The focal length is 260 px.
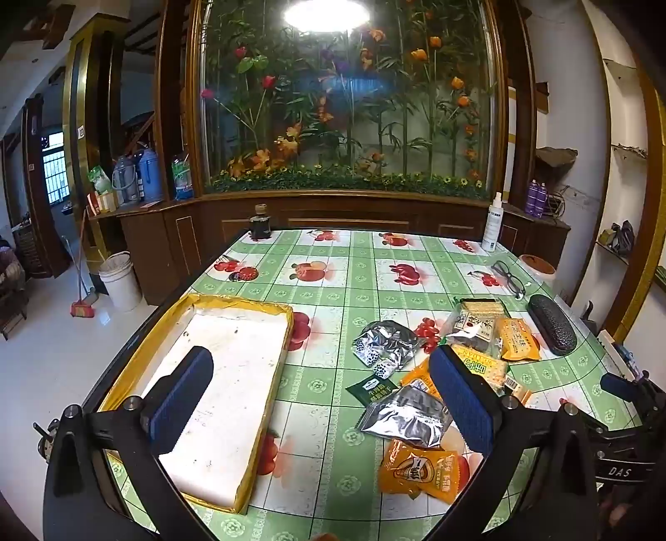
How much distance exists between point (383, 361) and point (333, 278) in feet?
0.789

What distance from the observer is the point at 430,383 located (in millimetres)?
270

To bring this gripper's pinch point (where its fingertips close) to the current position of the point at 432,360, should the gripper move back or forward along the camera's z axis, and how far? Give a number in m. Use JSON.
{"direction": "back", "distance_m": 0.024}

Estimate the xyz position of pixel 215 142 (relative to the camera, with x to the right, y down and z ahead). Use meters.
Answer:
(-0.623, -0.777, 1.299)

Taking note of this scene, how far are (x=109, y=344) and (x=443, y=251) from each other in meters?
1.912

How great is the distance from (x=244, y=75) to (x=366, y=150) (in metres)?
0.823

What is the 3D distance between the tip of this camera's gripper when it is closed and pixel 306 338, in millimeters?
246

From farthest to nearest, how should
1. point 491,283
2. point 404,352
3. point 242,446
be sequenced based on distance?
point 491,283 > point 404,352 > point 242,446

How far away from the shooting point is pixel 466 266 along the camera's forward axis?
55.0cm

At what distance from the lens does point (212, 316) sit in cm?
39.5

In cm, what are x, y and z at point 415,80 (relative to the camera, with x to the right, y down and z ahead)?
(50.9, -103.1, 102.4)

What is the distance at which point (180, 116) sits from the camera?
1.273 metres

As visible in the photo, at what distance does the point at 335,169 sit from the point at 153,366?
1.304 metres

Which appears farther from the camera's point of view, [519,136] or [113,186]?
[113,186]

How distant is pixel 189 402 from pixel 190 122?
158.7 cm

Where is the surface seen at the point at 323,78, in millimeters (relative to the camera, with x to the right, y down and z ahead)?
(17, -1015, 1057)

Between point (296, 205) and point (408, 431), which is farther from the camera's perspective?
point (296, 205)

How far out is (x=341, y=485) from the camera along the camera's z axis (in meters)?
0.181

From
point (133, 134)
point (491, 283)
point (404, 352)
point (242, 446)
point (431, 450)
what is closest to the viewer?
point (431, 450)

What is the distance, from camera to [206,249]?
1.543 meters

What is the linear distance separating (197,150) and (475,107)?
164.6cm

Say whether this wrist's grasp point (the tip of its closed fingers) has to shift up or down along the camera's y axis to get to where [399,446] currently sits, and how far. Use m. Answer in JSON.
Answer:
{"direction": "down", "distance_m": 0.135}

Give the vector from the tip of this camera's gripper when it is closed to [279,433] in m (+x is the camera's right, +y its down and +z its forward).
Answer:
(-0.043, 0.137, 0.104)

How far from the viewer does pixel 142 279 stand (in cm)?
152.4

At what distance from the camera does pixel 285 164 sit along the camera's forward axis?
4.328ft

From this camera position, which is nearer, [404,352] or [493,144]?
[404,352]

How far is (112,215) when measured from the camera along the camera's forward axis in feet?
4.208
